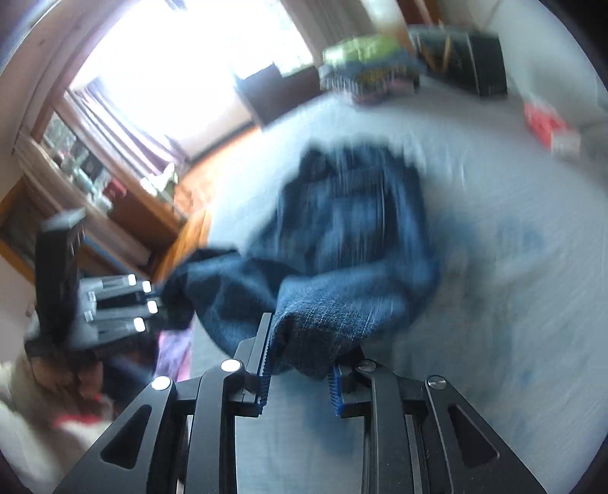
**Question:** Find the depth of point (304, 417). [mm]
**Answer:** 181 millimeters

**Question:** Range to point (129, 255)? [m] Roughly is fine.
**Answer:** 2.25 meters

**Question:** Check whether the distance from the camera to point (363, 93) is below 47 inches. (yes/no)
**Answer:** Yes

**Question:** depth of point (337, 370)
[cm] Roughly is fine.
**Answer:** 8 centimeters

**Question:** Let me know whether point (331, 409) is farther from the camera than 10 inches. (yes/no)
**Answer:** No

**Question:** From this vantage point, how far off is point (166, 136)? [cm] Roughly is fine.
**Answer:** 316 centimeters

